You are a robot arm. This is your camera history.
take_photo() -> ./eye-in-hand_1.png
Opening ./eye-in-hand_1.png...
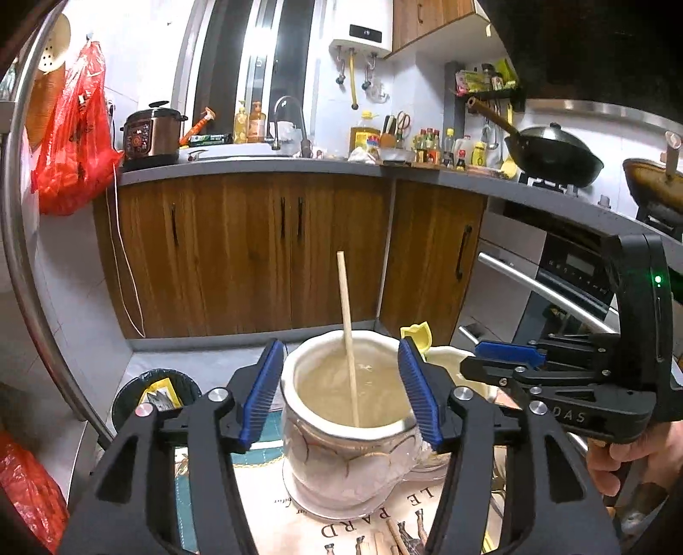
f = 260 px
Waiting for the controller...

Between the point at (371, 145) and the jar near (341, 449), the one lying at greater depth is the point at (371, 145).
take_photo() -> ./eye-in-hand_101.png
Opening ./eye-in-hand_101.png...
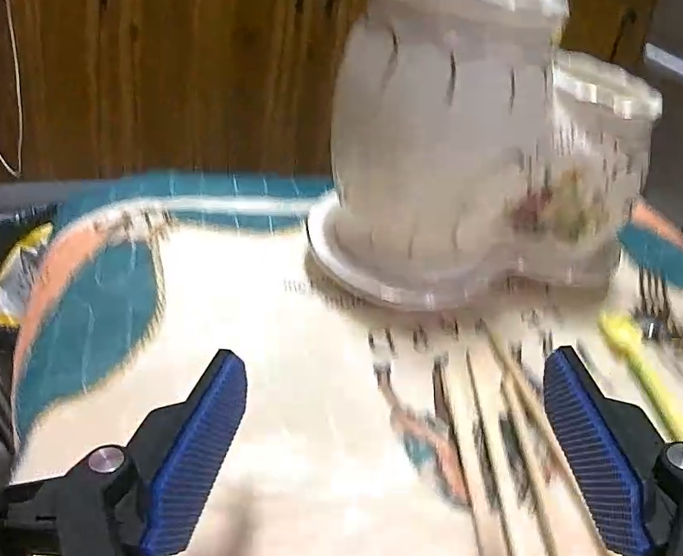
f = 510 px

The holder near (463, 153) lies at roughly 18.0 centimetres from the camera.
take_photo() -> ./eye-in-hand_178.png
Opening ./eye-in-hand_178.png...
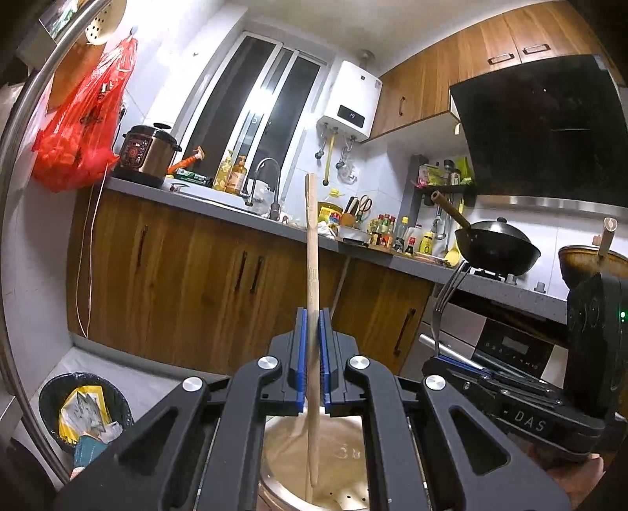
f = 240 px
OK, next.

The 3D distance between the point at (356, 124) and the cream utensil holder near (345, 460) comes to 165.8 centimetres.
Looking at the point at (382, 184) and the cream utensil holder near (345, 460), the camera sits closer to the cream utensil holder near (345, 460).
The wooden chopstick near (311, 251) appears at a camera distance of 13.7 centimetres.
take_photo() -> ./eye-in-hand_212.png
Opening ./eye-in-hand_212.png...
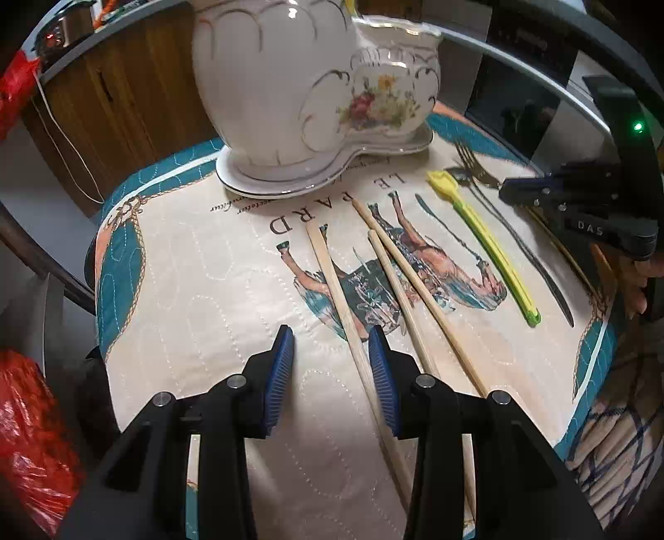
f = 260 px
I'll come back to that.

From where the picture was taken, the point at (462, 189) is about 18.3 centimetres away.
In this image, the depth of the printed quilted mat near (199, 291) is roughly 13.5 centimetres.
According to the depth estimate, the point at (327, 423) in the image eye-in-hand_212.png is 10.4 centimetres from the camera.
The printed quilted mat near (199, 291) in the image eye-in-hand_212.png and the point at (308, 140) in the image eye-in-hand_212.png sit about 10.6 centimetres from each other.
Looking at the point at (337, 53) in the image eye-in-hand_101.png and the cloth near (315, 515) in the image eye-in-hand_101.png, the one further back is the point at (337, 53) in the image eye-in-hand_101.png.
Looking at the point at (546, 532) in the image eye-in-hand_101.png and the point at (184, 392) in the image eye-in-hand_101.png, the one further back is the point at (184, 392) in the image eye-in-hand_101.png.
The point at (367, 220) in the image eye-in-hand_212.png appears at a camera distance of 16.0 centimetres.
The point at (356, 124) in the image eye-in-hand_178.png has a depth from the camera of 140.0 centimetres.
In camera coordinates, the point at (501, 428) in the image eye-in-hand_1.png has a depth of 6.6 centimetres.
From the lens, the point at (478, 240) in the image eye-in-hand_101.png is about 21.5 centimetres away.
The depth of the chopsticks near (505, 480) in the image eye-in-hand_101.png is 17.1 centimetres.
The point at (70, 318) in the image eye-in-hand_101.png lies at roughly 20.7 centimetres from the camera.
